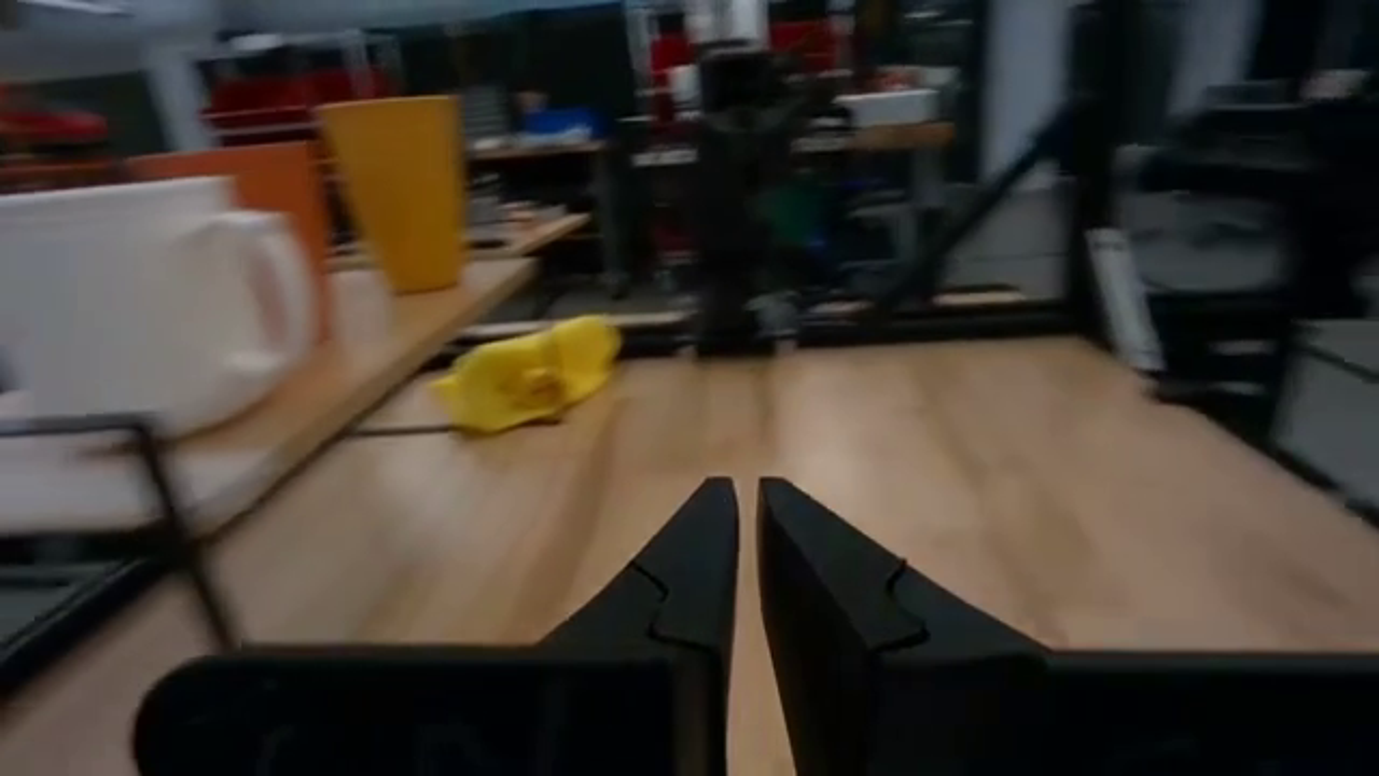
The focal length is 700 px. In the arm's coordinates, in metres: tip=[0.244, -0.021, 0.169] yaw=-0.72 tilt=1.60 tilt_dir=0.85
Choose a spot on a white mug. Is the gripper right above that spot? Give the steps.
White mug: pixel (151, 276)
Where the gripper would land: below the image
Error right in the image ≈ -0.196 m
Error up in the image ≈ 0.140 m
Image right, in the arm's axes = (cos(yaw), sin(yaw)) = (cos(-0.72), sin(-0.72)) = (0.752, -0.659)
Image up, in the arm's axes = (-sin(yaw), cos(yaw)) = (0.659, 0.752)
Move = error right × image right + error up × image up = -0.196 × (0.752, -0.659) + 0.140 × (0.659, 0.752) = (-0.055, 0.234) m
Goal = tip + move = (0.244, -0.021) + (-0.055, 0.234) = (0.189, 0.213) m
Length of the move = √((-0.055)² + 0.234²) = 0.240 m
Lined up (within 0.02 m)? 0.240 ≥ 0.02, so no
